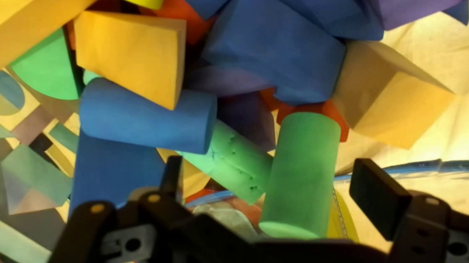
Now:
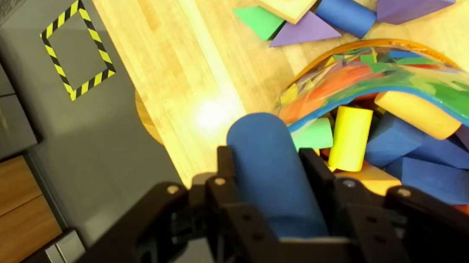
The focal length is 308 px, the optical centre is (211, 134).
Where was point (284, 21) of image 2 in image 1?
out of view
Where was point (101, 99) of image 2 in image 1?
out of view
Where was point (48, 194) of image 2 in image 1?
out of view
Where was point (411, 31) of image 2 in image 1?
out of view
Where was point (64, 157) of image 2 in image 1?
out of view
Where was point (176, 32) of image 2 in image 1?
out of view
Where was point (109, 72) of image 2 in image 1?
out of view
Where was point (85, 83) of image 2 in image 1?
out of view
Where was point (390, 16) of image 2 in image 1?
out of view
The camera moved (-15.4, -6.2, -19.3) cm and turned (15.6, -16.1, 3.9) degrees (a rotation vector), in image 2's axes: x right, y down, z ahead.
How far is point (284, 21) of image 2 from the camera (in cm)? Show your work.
Match in image 1: out of view, so can't triangulate
Depth ≈ 45.5 cm
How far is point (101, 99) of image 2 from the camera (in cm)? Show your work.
Match in image 1: out of view, so can't triangulate
Depth ≈ 193.4 cm
